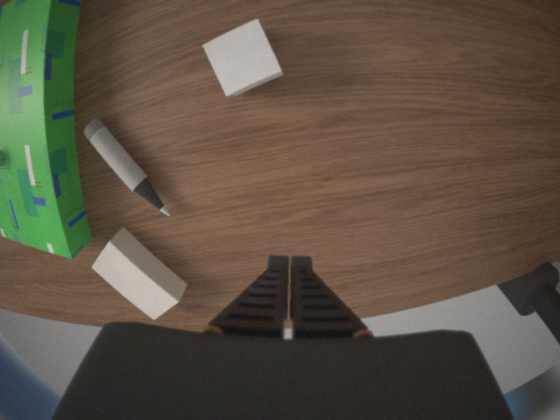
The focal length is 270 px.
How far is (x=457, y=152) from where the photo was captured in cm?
19.3

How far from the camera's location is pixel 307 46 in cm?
16.5

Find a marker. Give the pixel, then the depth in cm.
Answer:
(122,163), 18.9 cm

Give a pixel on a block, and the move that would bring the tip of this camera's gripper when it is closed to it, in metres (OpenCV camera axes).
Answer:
[242,59], offset (-0.026, -0.110, 0.031)

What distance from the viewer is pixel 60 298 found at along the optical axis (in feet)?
0.96

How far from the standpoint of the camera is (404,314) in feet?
4.79

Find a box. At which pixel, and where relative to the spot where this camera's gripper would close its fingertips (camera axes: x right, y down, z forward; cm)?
[139, 275], offset (-13.5, 3.8, 11.5)

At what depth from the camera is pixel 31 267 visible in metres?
0.27

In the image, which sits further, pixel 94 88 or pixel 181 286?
pixel 181 286

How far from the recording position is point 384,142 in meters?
0.19

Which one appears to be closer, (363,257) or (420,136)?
(420,136)

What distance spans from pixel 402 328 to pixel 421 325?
144mm

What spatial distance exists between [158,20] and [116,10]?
0.04 meters

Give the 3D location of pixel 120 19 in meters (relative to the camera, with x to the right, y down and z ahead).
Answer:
(-0.130, -0.153, 0.152)

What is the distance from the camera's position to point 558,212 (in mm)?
211

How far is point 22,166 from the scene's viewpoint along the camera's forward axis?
16.6 cm

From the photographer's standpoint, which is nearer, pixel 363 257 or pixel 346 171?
pixel 346 171

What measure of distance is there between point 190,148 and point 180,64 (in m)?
0.07

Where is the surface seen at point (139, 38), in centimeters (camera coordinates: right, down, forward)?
(-11.1, -13.3, 16.1)

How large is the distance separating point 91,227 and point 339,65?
278 mm
